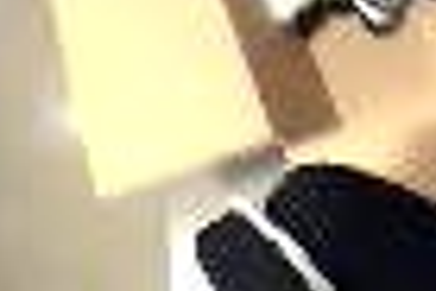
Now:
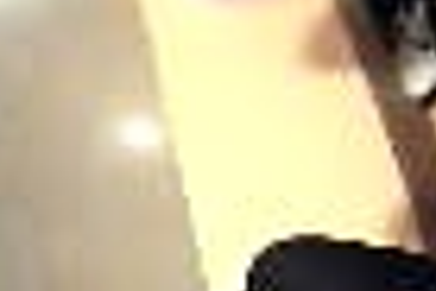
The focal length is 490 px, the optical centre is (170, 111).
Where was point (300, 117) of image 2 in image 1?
[172, 32]
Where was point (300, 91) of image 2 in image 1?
[172, 12]
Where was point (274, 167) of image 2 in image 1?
[150, 75]
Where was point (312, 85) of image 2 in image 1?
[183, 6]
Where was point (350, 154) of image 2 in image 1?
[213, 60]
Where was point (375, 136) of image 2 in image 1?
[234, 44]
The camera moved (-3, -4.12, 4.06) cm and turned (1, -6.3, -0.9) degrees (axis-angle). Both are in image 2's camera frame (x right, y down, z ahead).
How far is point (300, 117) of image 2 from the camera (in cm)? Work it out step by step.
Same point in image 1: (172, 32)
Lens distortion: small
Without the rotation = (172, 32) rotated by (-1, 6.3, 0.9) degrees = (227, 41)
Parallax in y = 41 - 117 = -76 px
Pixels from centre = 41 - 111 = -70 px
Depth = (focal length * move down - pixels from centre * move ahead) / parallax = (490 * (-4.12) - (-70) * 4.06) / (-76) = (-2018.8 - (-284.2)) / (-76) = -1734.6 / (-76) = 22.8 cm
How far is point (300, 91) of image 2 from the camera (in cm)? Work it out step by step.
Same point in image 1: (172, 12)
Lens distortion: small
Without the rotation = (172, 12) rotated by (-1, 6.3, 0.9) degrees = (228, 21)
Parallax in x = 228 - 300 = -72 px
Pixels from centre = 228 - 170 = 58 px
Depth = (focal length * move right - pixels from centre * move ahead) / parallax = (490 * (-3) - 58 * 4.06) / (-72) = (-1470 - 235.48) / (-72) = -1705.48 / (-72) = 23.7 cm
